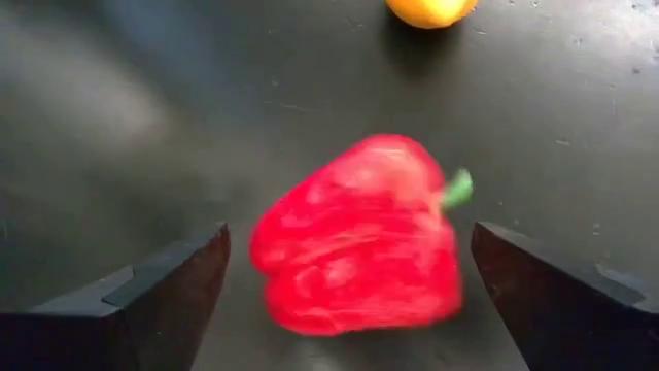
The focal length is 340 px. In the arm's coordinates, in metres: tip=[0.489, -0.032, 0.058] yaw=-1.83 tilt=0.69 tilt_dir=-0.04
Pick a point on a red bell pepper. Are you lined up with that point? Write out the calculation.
Red bell pepper: at (360, 242)
Going straight down, the gripper lands at: (362, 242)
Offset right in the picture ≈ 0.000 m
Offset up in the picture ≈ 0.000 m
Picture right, in the arm's axes = (cos(yaw), sin(yaw)) = (cos(-1.83), sin(-1.83)) = (-0.256, -0.967)
Picture up, in the arm's axes = (-sin(yaw), cos(yaw)) = (0.967, -0.256)
Move = offset right · picture right + offset up · picture up = 0.000 · (-0.256, -0.967) + 0.000 · (0.967, -0.256) = (0.000, 0.000) m
New position = tip + move = (0.489, -0.032) + (0.000, 0.000) = (0.489, -0.032) m
Length of the move = √(0.000² + 0.000²) = 0.000 m
Lined up (within 0.02 m)? 0.000 < 0.02, so yes
